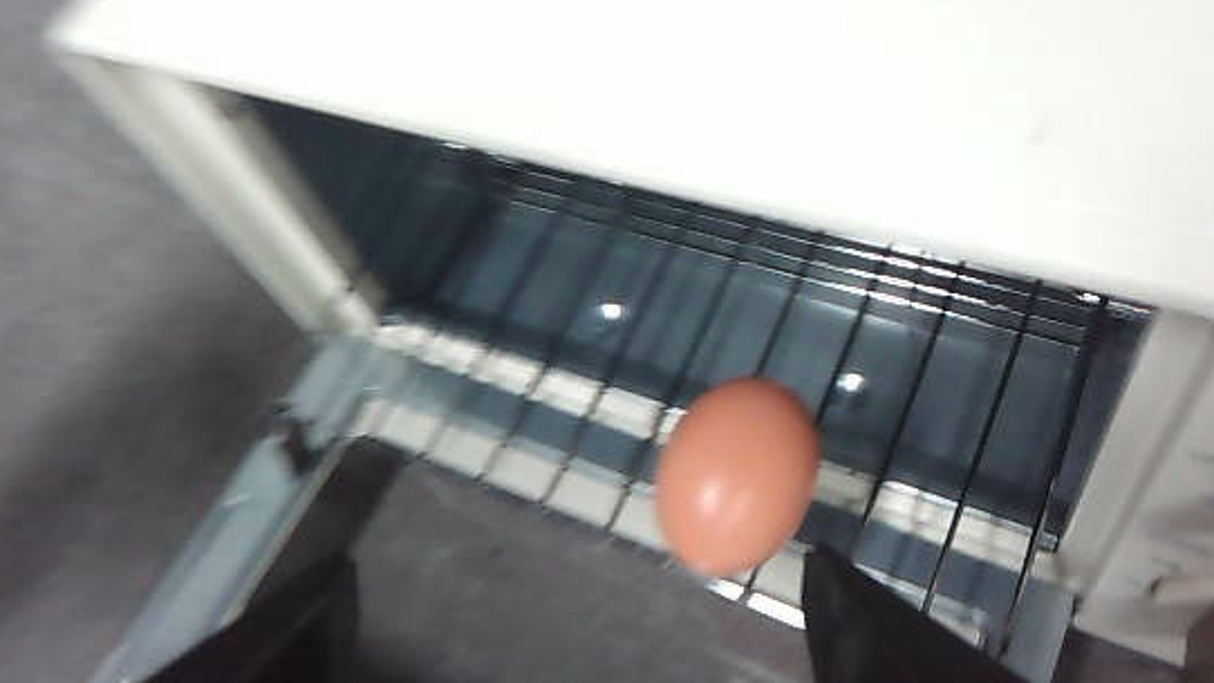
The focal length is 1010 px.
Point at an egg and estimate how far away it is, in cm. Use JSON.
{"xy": [738, 473], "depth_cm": 28.2}
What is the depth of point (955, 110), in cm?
19.6
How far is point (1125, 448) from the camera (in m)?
0.217
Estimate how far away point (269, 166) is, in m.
0.335
